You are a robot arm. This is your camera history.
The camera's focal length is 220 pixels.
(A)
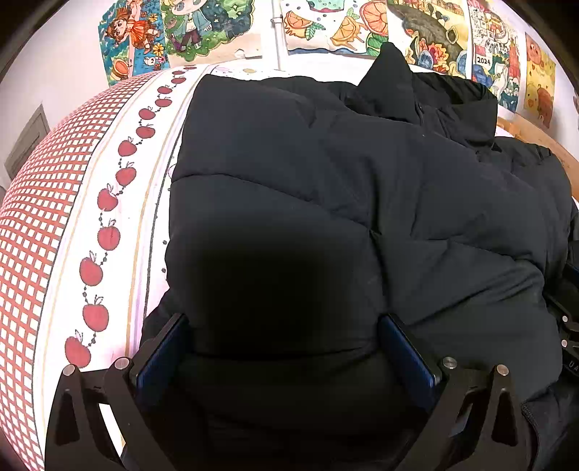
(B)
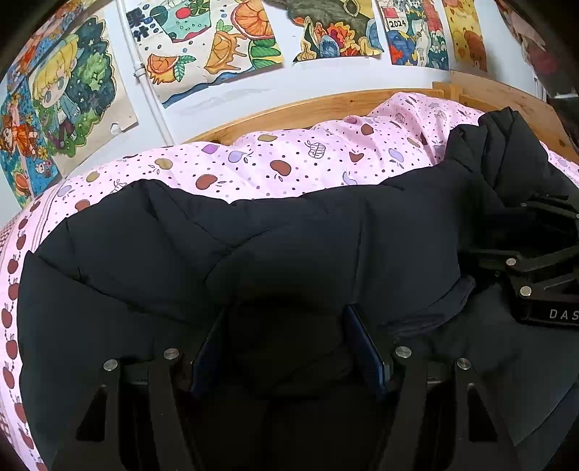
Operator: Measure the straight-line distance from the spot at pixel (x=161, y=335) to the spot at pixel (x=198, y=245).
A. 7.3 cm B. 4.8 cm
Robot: B
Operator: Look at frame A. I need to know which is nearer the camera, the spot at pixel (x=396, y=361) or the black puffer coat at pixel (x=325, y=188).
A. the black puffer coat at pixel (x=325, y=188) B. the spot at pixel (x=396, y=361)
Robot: B
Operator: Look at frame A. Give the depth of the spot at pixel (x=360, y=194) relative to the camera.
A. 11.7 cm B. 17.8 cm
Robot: A
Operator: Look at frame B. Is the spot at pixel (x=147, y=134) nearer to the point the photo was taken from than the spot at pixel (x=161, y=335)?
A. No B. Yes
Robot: A
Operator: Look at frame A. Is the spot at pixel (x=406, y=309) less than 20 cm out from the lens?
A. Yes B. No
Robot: A
